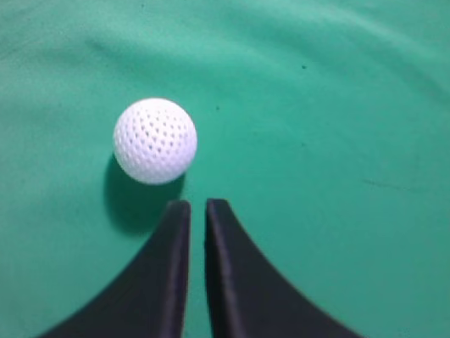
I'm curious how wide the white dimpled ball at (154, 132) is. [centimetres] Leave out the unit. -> 3.8
